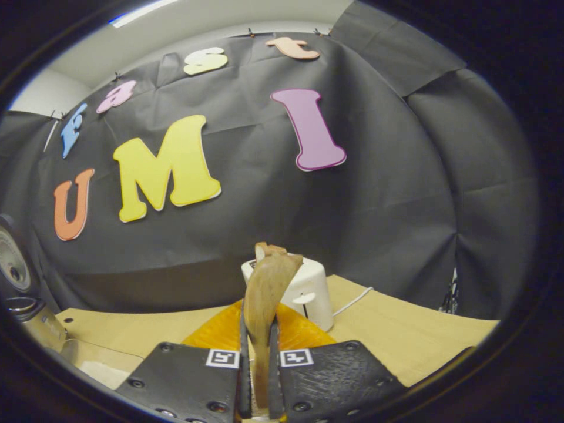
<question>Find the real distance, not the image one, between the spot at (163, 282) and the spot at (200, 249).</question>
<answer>Around 168 millimeters</answer>
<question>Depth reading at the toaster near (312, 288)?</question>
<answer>Around 254 millimeters</answer>
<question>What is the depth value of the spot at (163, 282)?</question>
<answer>Around 436 millimeters</answer>
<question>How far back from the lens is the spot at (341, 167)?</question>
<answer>Around 529 millimeters</answer>
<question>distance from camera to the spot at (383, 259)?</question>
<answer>Around 537 millimeters</answer>
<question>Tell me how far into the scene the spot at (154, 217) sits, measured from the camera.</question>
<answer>Around 453 millimeters</answer>
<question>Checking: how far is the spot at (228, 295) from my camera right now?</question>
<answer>Around 475 millimeters</answer>
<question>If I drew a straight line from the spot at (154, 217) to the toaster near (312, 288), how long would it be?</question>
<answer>Around 459 millimeters</answer>
